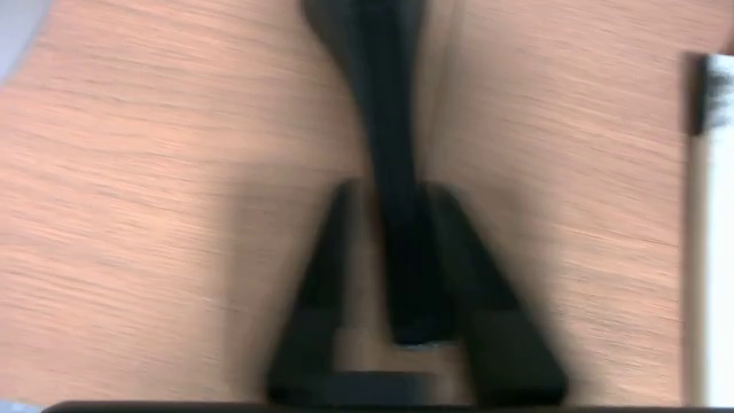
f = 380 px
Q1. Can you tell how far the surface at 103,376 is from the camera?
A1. Approx. 0.127 metres.

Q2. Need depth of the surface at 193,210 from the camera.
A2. Approx. 0.139 metres.

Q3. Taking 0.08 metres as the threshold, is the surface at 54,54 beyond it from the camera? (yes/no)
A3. Yes.

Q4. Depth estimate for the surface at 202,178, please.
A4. Approx. 0.141 metres.

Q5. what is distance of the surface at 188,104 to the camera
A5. Approx. 0.146 metres.

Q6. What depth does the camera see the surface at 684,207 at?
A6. Approx. 0.143 metres.

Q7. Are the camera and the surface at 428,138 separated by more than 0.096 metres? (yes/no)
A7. Yes.

